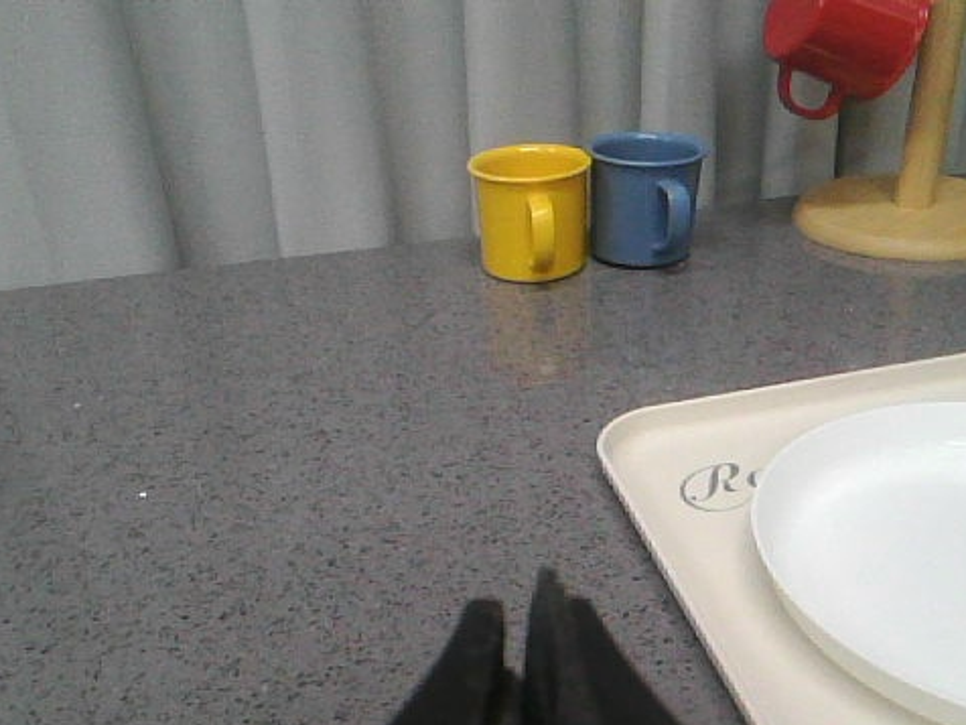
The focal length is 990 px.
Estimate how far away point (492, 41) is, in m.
0.639
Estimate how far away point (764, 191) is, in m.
0.748
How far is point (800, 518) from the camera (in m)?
0.380
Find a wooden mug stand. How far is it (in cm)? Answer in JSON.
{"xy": [918, 214], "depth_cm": 65.9}
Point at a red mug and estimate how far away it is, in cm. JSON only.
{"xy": [859, 45], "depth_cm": 57.4}
